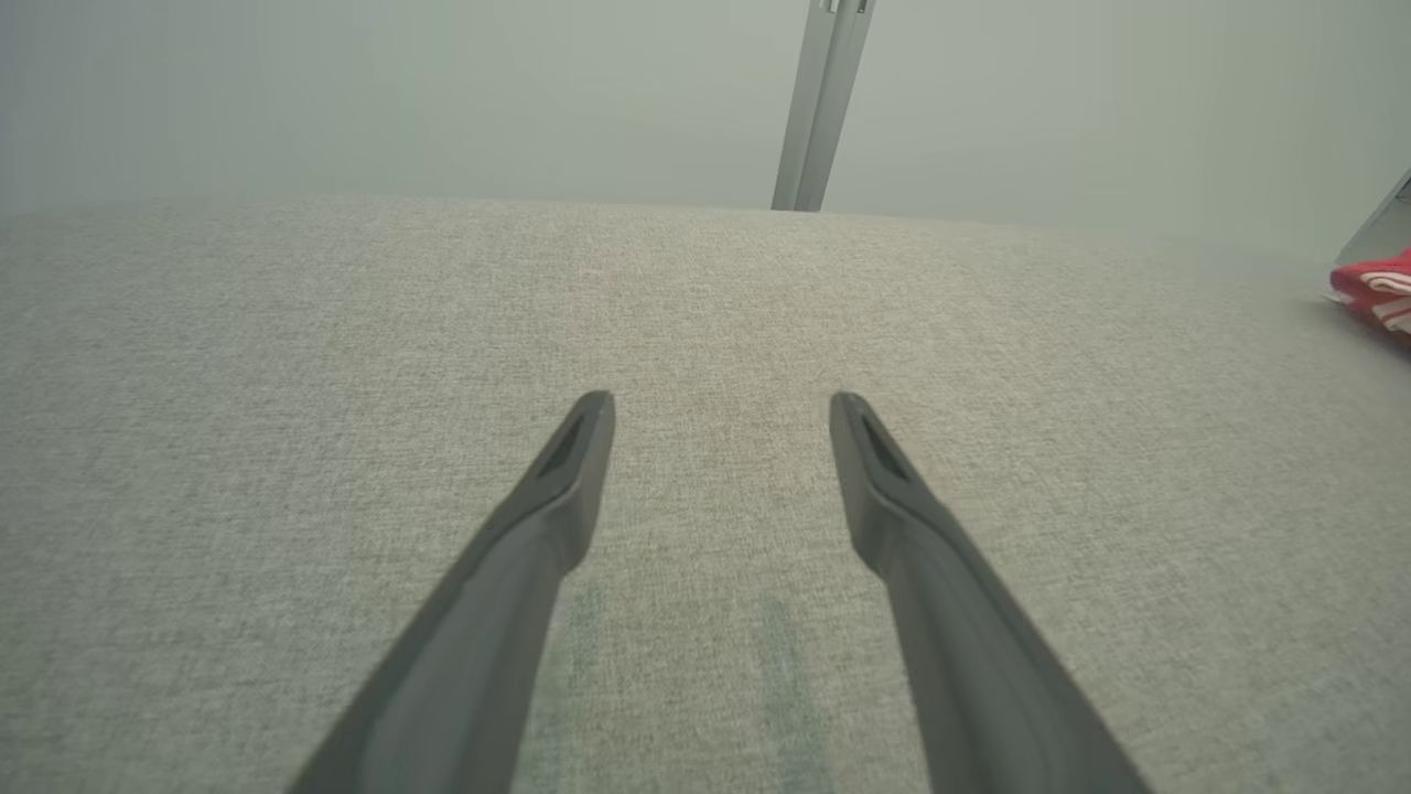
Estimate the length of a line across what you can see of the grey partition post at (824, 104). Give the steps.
Real size ~ 6.2 cm
Edges: (792, 98), (845, 108)
Apparent size = sqrt((845 - 792)**2 + (108 - 98)**2) = 54 px
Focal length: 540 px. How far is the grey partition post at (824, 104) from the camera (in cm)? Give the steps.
Distance = focal length * real size / apparent size = 540 * 6.2 / 54 = 62.0 cm
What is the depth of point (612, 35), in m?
0.529
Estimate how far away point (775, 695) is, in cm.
12.4
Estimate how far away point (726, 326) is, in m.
0.229
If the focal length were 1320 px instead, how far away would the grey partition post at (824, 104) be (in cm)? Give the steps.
Distance = focal length * real size / apparent size = 1320 * 6.2 / 54 = 151.6 cm
